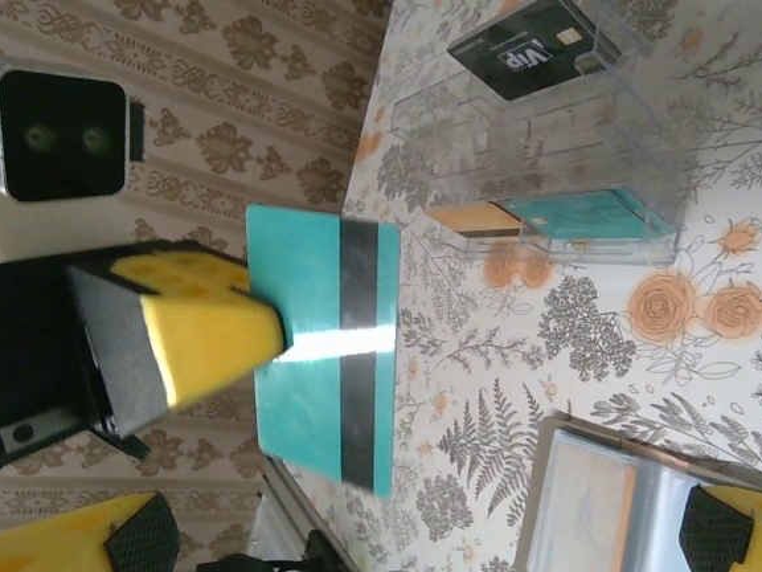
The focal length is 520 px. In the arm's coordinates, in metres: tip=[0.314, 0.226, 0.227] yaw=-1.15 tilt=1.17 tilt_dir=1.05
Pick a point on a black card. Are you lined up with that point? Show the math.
Black card: pixel (533, 47)
Where the gripper would land, going straight down: right of the picture
Offset right in the picture ≈ -0.044 m
Offset up in the picture ≈ 0.235 m
Picture right, in the arm's axes = (cos(yaw), sin(yaw)) = (cos(-1.15), sin(-1.15)) = (0.408, -0.913)
Picture up, in the arm's axes = (-sin(yaw), cos(yaw)) = (0.913, 0.408)
Move = offset right × picture right + offset up × picture up = -0.044 × (0.408, -0.913) + 0.235 × (0.913, 0.408) = (0.197, 0.136) m
New position = tip + move = (0.314, 0.226) + (0.197, 0.136) = (0.511, 0.362) m
Distance to move = √(0.197² + 0.136²) = 0.239 m
Lined up (within 0.02 m)? 0.239 ≥ 0.02, so no
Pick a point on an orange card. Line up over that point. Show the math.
Orange card: pixel (467, 219)
Where the gripper would land, going straight down: right of the picture
Offset right in the picture ≈ -0.175 m
Offset up in the picture ≈ 0.222 m
Picture right, in the arm's axes = (cos(yaw), sin(yaw)) = (cos(-1.15), sin(-1.15)) = (0.408, -0.913)
Picture up, in the arm's axes = (-sin(yaw), cos(yaw)) = (0.913, 0.408)
Move = offset right × picture right + offset up × picture up = -0.175 × (0.408, -0.913) + 0.222 × (0.913, 0.408) = (0.131, 0.250) m
New position = tip + move = (0.314, 0.226) + (0.131, 0.250) = (0.445, 0.476) m
Distance to move = √(0.131² + 0.250²) = 0.282 m
Lined up to begin with (within 0.02 m)? 0.282 ≥ 0.02, so no
